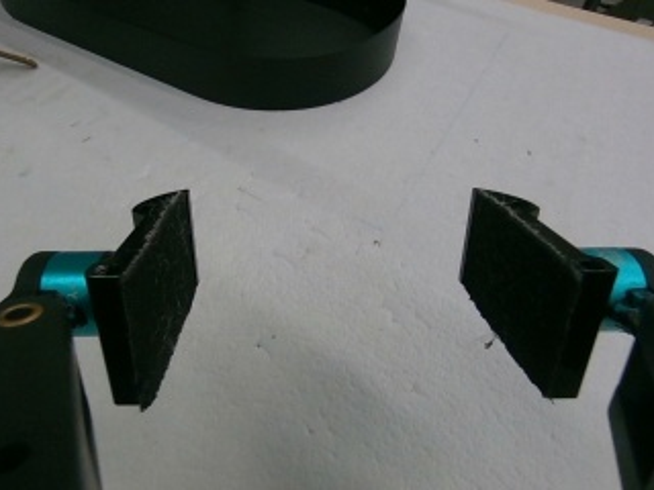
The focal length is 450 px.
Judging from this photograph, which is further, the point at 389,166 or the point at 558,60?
the point at 558,60

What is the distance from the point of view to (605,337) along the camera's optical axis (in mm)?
157

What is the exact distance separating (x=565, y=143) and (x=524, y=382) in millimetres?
136

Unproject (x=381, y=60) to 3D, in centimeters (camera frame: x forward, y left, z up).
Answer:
(24.2, -2.9, 10.0)

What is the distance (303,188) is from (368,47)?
3.42 inches

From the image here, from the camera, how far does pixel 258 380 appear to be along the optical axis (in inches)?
5.48

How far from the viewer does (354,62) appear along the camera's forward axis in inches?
8.85

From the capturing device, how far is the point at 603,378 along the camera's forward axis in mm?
150

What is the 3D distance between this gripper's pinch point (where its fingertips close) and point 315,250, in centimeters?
6.1

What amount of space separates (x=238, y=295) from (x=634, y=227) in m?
0.17

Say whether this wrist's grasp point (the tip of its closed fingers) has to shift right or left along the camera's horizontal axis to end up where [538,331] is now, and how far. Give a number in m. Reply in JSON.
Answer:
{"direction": "right", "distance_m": 0.039}

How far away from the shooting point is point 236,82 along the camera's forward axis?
8.61 inches

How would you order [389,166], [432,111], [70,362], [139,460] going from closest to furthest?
[70,362] → [139,460] → [389,166] → [432,111]

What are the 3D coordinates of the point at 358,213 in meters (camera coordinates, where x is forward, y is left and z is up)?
(0.188, -0.013, 0.013)

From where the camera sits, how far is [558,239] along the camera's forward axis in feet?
0.28

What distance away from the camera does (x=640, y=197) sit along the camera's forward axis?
0.21 metres

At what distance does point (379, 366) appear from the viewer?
0.478ft

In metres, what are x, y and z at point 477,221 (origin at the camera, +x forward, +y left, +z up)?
(0.107, -0.035, 0.006)

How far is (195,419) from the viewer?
13.0 centimetres

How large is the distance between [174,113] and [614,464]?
225mm

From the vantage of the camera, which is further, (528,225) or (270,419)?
(270,419)

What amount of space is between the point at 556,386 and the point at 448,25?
0.28 meters

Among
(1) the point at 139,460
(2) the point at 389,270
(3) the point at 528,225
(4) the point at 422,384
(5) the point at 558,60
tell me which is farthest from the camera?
(5) the point at 558,60

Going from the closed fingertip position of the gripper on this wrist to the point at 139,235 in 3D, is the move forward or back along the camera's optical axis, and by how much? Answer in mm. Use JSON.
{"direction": "back", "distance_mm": 29}

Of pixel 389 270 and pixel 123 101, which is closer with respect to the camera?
pixel 389 270

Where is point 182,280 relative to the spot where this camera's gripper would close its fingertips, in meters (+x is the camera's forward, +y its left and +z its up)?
(-0.014, 0.033, -0.002)
